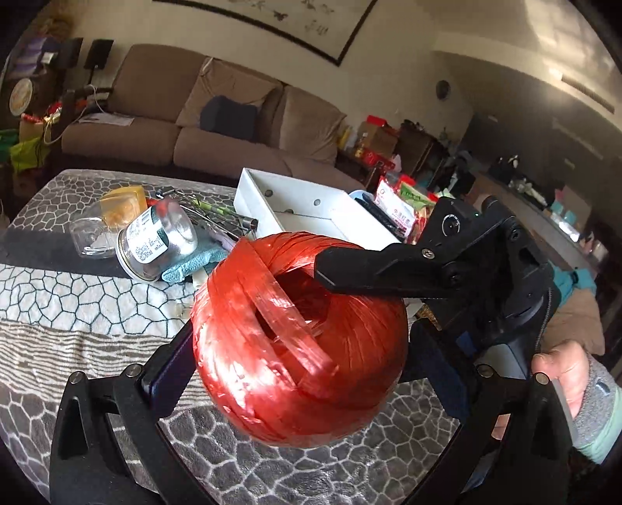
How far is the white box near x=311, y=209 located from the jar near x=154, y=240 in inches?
18.6 inches
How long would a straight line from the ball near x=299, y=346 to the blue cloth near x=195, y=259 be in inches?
9.8 inches
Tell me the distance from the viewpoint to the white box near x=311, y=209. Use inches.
25.8 inches
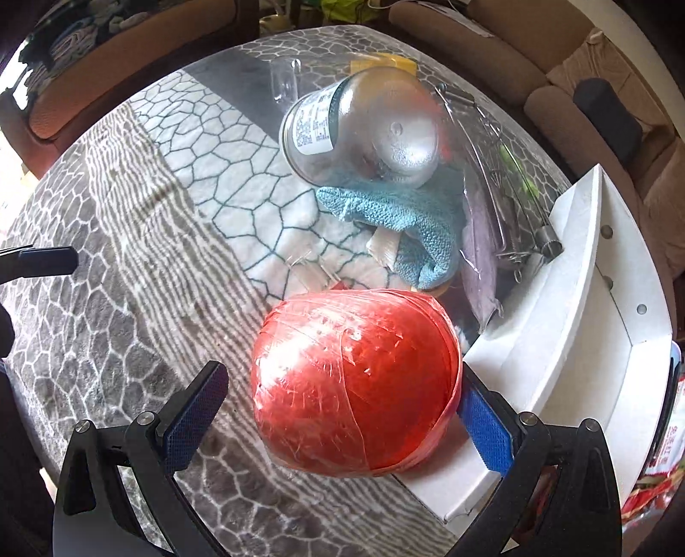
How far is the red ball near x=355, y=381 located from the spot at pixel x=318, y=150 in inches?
4.9 inches
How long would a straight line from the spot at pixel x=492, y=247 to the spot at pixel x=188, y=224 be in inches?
8.7 inches
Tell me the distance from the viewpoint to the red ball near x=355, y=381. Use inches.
3.2 inches
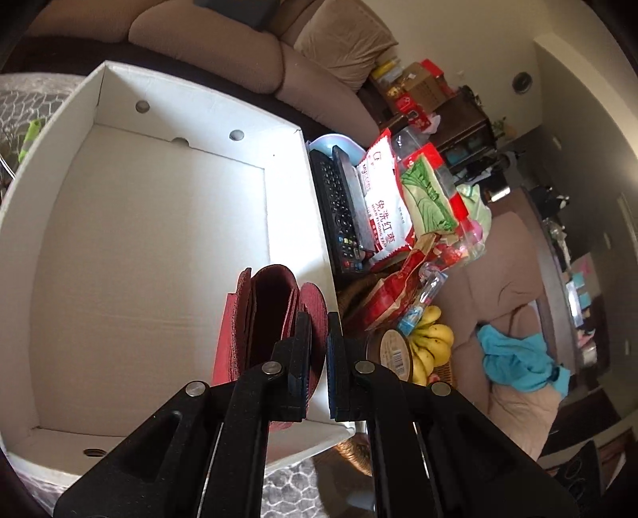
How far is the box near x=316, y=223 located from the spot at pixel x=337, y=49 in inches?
50.0 inches
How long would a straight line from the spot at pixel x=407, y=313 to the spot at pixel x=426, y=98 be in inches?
74.1 inches
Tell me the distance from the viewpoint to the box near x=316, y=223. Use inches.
10.2 inches
